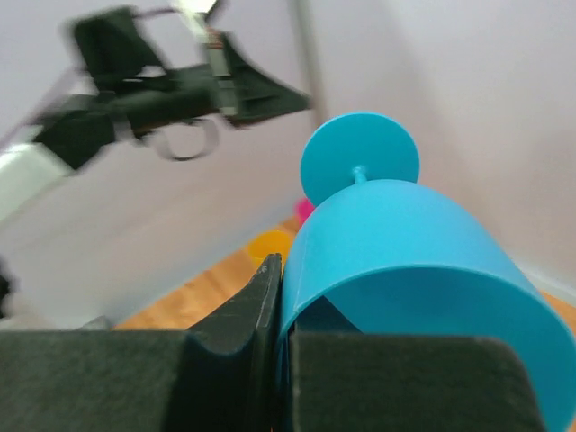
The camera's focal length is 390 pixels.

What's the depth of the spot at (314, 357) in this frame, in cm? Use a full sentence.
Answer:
Seen from the camera, the spot at (314, 357) lies at a depth of 3.2 centimeters.
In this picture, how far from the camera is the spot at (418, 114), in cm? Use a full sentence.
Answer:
In this image, the depth of the spot at (418, 114) is roughly 79.6 centimeters.
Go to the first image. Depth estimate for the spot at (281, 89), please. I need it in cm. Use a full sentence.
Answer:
The distance between the lens and the spot at (281, 89) is 44.0 centimeters.
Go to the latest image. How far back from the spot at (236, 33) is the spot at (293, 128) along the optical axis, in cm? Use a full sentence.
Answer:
The depth of the spot at (293, 128) exceeds that of the spot at (236, 33) by 18.9 centimeters.
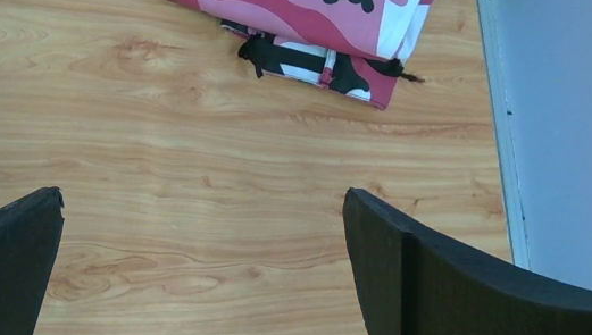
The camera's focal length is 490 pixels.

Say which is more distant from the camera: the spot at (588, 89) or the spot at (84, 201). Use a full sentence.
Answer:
Seen from the camera, of the spot at (588, 89) and the spot at (84, 201) the further one is the spot at (588, 89).
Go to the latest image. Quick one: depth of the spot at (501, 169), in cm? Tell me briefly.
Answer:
The spot at (501, 169) is at a depth of 52.8 centimeters.
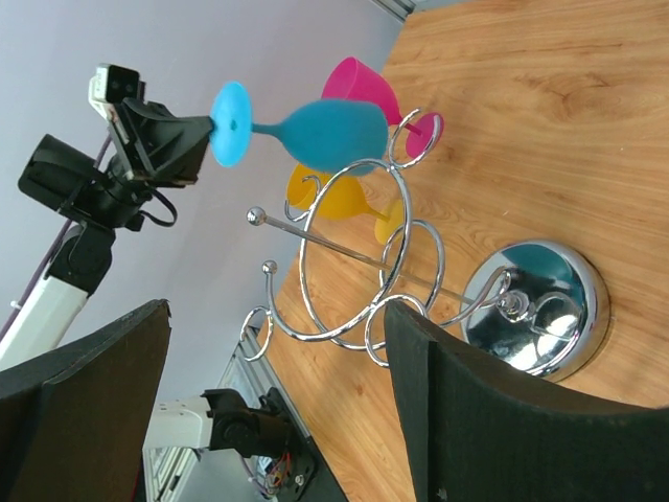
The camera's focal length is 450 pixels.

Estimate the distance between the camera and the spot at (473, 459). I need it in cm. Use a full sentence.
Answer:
From where the picture was taken, the spot at (473, 459) is about 7.8 centimeters away.
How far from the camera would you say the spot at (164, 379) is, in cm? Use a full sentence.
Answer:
Seen from the camera, the spot at (164, 379) lies at a depth of 94.3 centimeters.
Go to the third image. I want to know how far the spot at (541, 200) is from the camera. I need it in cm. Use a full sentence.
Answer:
The spot at (541, 200) appears at a camera distance of 50.1 centimeters.
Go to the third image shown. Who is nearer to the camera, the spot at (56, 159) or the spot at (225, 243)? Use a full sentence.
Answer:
Between the spot at (56, 159) and the spot at (225, 243), the one closer to the camera is the spot at (56, 159).
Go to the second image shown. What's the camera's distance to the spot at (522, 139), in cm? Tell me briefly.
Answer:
The depth at the spot at (522, 139) is 59.1 centimeters.
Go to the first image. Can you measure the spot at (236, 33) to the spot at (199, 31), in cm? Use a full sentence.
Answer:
The spot at (199, 31) lies at a distance from the spot at (236, 33) of about 47.9 centimeters.
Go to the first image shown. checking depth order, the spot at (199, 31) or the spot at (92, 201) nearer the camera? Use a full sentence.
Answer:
Between the spot at (199, 31) and the spot at (92, 201), the one that comes first in depth is the spot at (199, 31).
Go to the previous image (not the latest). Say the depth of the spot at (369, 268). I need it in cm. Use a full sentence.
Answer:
Seen from the camera, the spot at (369, 268) lies at a depth of 13.1 centimeters.
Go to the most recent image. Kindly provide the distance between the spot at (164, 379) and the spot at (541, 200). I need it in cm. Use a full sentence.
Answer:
In the real scene, the spot at (164, 379) and the spot at (541, 200) are separated by 80.7 centimeters, point to point.
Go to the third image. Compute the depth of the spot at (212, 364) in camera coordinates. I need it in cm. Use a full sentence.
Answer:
Looking through the camera, the spot at (212, 364) is about 98.2 centimeters away.
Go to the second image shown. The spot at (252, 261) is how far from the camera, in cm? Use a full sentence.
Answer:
The spot at (252, 261) lies at roughly 40.4 centimeters from the camera.
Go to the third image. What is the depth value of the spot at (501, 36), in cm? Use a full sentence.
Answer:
The z-distance from the camera to the spot at (501, 36) is 63.0 centimeters.
